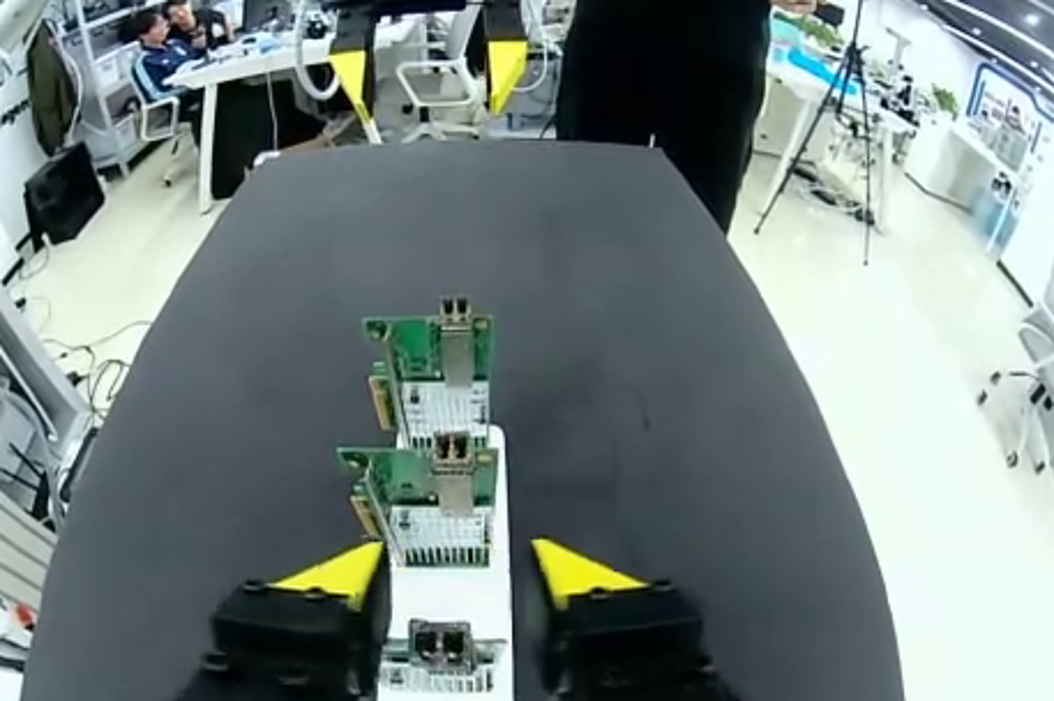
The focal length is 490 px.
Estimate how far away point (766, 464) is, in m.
0.332
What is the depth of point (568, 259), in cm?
50.3
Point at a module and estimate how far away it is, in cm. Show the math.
Location: (434, 374)
Edges: (369, 377), (493, 368)
Span in pixels = √((493 − 369)² + (377 − 368)²) = 124 px
Real span ≈ 6.8 cm
Distance = focal length × real span / span in pixels = 490 × 6.8 / 124 = 26.9 cm
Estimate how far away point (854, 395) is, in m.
1.337
